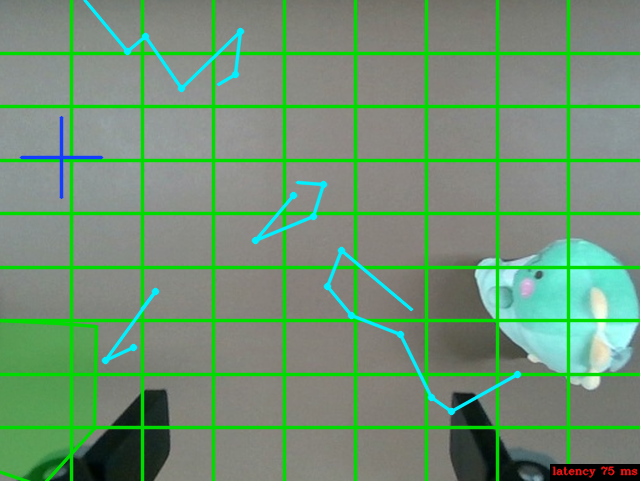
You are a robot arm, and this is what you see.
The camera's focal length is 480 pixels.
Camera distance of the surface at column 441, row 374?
Approximately 590 millimetres

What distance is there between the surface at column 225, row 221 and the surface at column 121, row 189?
Approximately 135 millimetres

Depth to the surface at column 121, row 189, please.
Approximately 601 millimetres

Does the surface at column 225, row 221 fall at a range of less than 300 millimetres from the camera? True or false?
False

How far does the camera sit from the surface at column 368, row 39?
Approximately 557 millimetres

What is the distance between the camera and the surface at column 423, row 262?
Approximately 578 millimetres

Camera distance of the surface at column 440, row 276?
Approximately 577 millimetres

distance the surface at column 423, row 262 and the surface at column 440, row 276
Approximately 27 millimetres

